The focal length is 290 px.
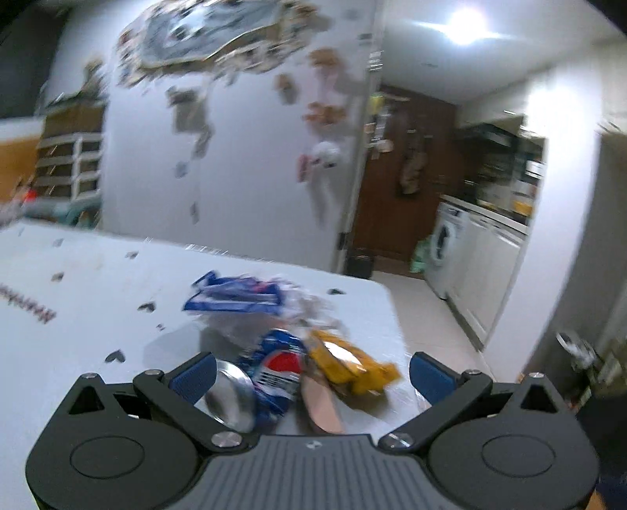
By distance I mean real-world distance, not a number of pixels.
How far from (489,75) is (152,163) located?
2.34 meters

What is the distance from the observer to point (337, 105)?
90.4 centimetres

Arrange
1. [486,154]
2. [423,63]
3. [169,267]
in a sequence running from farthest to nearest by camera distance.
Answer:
1. [486,154]
2. [423,63]
3. [169,267]

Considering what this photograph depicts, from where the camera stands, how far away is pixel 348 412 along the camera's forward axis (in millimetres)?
272

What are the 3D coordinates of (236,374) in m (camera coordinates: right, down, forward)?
(-0.059, 0.069, 0.217)

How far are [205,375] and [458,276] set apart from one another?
8.063ft

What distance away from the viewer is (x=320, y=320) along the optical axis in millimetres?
405

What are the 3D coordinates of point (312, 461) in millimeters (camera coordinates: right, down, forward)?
(0, 34, 50)

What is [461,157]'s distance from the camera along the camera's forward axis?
2.73 meters

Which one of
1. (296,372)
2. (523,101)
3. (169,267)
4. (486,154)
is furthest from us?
(486,154)

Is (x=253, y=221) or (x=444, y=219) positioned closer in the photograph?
(x=253, y=221)

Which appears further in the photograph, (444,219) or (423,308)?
(444,219)

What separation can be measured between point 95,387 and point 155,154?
4.171 ft

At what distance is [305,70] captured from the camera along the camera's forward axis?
2.801ft

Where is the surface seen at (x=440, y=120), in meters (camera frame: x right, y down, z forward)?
(1.390, -1.806, 2.602)

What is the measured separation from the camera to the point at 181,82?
889mm

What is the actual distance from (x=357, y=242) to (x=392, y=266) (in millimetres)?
471

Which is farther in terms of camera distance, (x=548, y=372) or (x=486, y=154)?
(x=486, y=154)

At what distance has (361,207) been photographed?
302.5 cm

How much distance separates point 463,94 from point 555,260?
6.665 feet

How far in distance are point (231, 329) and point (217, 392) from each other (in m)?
0.10

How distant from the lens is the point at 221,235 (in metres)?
1.14

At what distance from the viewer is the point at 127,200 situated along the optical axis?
111.5 centimetres
